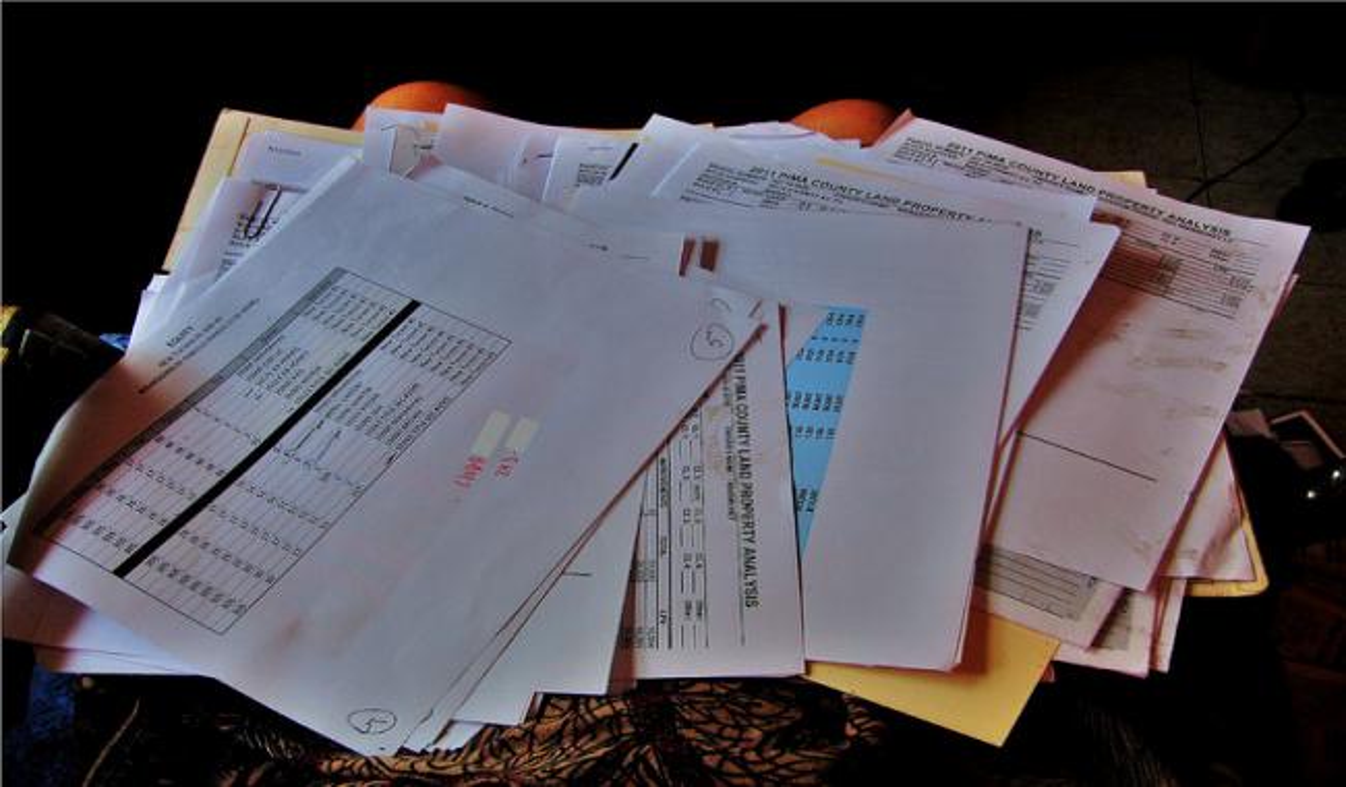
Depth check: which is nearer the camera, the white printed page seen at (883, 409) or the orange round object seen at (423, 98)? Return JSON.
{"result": "white printed page"}
